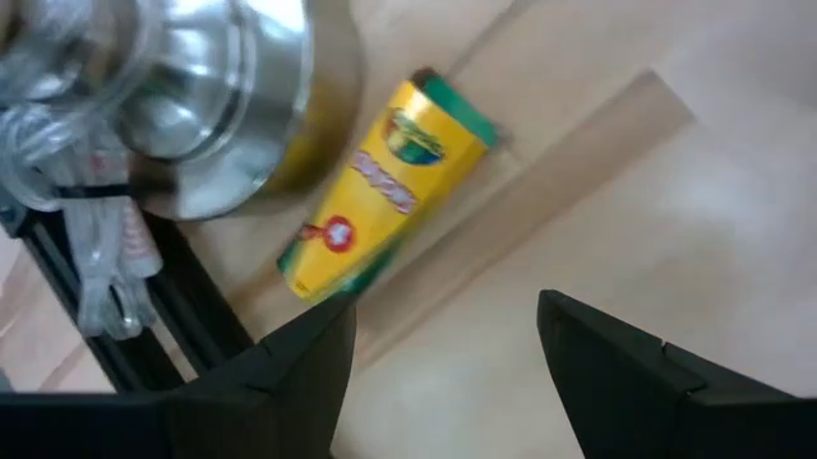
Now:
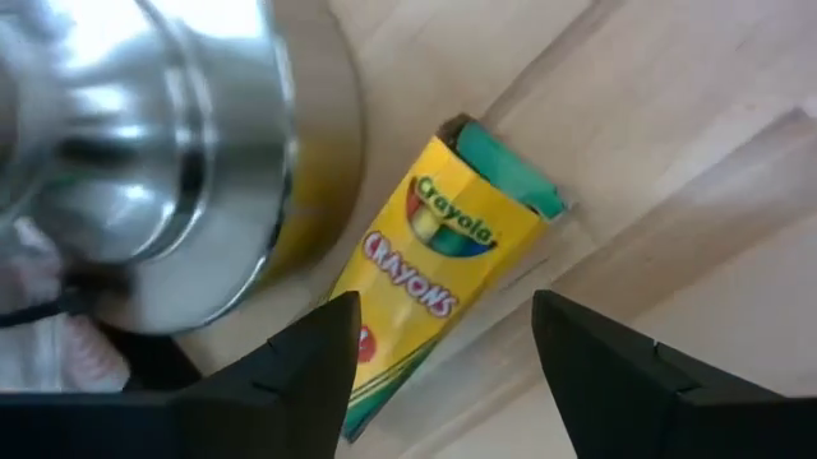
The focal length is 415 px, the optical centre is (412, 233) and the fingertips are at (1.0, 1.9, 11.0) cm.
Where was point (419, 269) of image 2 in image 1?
[391, 174]
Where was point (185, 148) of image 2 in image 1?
[231, 88]
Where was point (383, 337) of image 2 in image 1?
[362, 230]
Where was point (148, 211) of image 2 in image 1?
[196, 125]
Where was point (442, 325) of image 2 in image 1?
[405, 221]
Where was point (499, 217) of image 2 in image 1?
[447, 135]
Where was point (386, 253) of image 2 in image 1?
[367, 163]
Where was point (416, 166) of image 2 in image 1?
[393, 100]
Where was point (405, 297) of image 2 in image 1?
[379, 195]
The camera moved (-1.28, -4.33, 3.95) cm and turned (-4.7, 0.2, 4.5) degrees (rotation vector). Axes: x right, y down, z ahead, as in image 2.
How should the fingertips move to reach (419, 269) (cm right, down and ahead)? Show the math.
In image 1: (391, 174)
Lens distortion: small
Corrected for the turn = (391, 174) rotated by (4.7, -0.2, -4.5) degrees = (383, 141)
Parallax in y = 141 − 269 = -128 px
Pixels from centre = 141 − 233 = -92 px
Depth = (focal length × move down − pixels from centre × move ahead) / parallax = (415 × (-4.33) − (-92) × 3.95) / (-128) = (-1796.95 − (-363.4)) / (-128) = -1433.55 / (-128) = 11.2 cm
Right of the camera = (x − centre x) × depth / focal length = (419 − 412) × 11.2 / 415 = 0.2 cm
Down from the camera = (y − centre y) × depth / focal length = (269 − 233) × 11.2 / 415 = 1.0 cm
Offset = (right, down, depth) − fingertips = (0.2, 1.0, 11.2) − (1.0, 1.9, 11.0) = (-0.8, -0.9, 0.2) cm
Between the fingers? maybe
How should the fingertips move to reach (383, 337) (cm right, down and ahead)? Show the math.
In image 1: (362, 230)
Lens distortion: small
Corrected for the turn = (362, 230) rotated by (4.7, -0.2, -4.5) degrees = (359, 200)
Parallax in y = 200 − 337 = -137 px
Pixels from centre = 200 − 233 = -33 px
Depth = (focal length × move down − pixels from centre × move ahead) / parallax = (415 × (-4.33) − (-33) × 3.95) / (-137) = (-1796.95 − (-130.35)) / (-137) = -1666.6 / (-137) = 12.2 cm
Right of the camera = (x − centre x) × depth / focal length = (383 − 412) × 12.2 / 415 = -0.9 cm
Down from the camera = (y − centre y) × depth / focal length = (337 − 233) × 12.2 / 415 = 3.1 cm
Offset = (right, down, depth) − fingertips = (-0.9, 3.1, 12.2) − (1.0, 1.9, 11.0) = (-1.9, 1.2, 1.2) cm
Between the fingers? maybe
